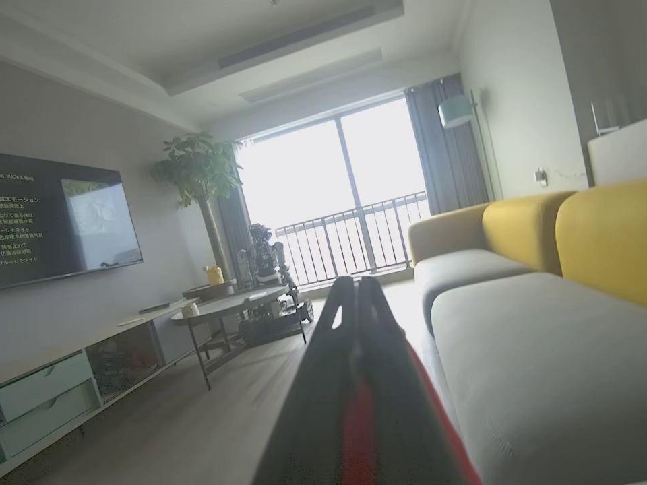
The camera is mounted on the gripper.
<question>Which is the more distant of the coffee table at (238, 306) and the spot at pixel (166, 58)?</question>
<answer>It would be the spot at pixel (166, 58).</answer>
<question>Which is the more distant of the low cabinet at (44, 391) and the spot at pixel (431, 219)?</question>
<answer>It would be the spot at pixel (431, 219).</answer>
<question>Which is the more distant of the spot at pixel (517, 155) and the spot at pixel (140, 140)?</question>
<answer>It would be the spot at pixel (140, 140).</answer>
